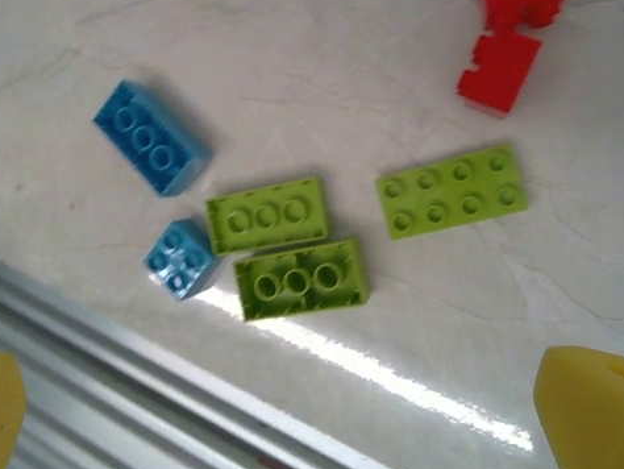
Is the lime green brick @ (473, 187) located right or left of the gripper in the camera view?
Right.
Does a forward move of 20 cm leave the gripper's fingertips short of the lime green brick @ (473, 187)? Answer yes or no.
No.
